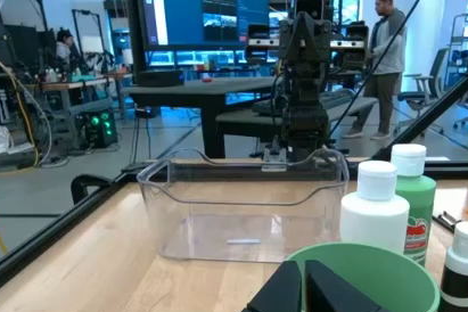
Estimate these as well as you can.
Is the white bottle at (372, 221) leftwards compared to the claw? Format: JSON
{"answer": false}
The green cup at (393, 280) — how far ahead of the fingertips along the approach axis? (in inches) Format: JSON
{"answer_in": 3.9}
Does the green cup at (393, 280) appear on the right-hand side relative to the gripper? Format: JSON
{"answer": true}
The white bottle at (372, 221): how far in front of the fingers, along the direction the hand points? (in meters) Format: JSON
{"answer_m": 0.143}
